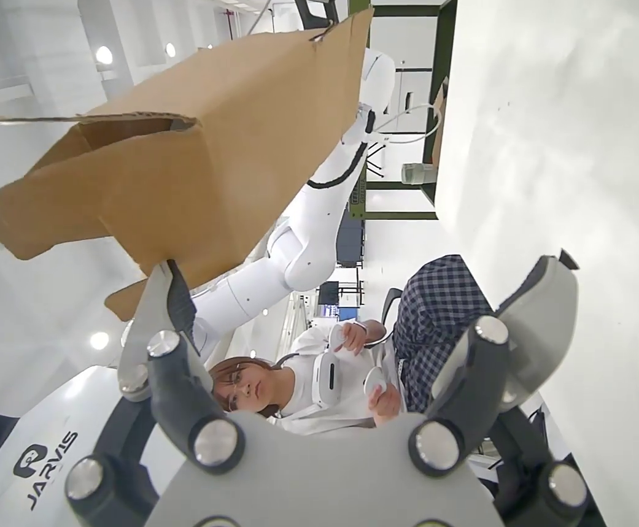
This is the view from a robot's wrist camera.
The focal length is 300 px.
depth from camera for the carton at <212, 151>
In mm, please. Its depth is about 106 millimetres.
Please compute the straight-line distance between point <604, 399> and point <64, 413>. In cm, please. ~52.2 centimetres
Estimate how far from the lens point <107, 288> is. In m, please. It's roughly 4.301 metres from the lens.
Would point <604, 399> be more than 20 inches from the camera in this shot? No.
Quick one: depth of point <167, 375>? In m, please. It's 0.074 metres away.
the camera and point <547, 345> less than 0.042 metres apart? No.
